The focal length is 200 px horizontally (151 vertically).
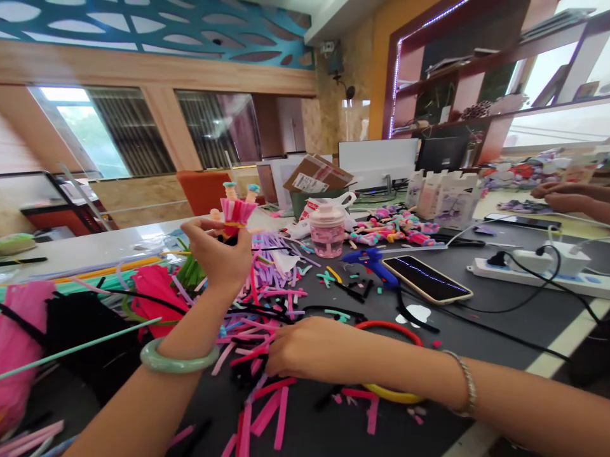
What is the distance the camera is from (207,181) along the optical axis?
1.204 meters

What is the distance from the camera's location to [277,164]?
0.972m

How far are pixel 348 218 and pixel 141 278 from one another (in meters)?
0.600

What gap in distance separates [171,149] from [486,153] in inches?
121.59

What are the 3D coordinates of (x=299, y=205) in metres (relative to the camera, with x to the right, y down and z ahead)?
(-0.024, -0.129, 0.833)

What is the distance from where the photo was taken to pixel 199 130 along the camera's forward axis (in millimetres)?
2395

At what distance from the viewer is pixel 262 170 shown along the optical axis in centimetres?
117.4

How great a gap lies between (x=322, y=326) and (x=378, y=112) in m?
2.752

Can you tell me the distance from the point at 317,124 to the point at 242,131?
236.1cm

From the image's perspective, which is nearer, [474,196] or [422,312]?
[422,312]

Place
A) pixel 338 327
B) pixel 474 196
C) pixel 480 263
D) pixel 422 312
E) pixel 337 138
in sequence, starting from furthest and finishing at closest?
pixel 337 138, pixel 474 196, pixel 480 263, pixel 422 312, pixel 338 327

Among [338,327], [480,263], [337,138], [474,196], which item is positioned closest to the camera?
[338,327]

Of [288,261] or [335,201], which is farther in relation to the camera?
[335,201]

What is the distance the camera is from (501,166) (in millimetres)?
1350

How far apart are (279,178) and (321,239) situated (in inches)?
25.11

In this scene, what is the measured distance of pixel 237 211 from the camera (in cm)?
28.0

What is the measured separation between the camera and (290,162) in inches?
38.43

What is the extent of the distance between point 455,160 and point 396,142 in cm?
80.2

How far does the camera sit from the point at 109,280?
466 mm

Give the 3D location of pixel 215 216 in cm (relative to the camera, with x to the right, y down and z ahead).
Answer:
(-13.9, -2.5, 30.3)

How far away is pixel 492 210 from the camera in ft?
2.932

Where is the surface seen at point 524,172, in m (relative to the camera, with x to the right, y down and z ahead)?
(1.444, -0.494, 1.367)
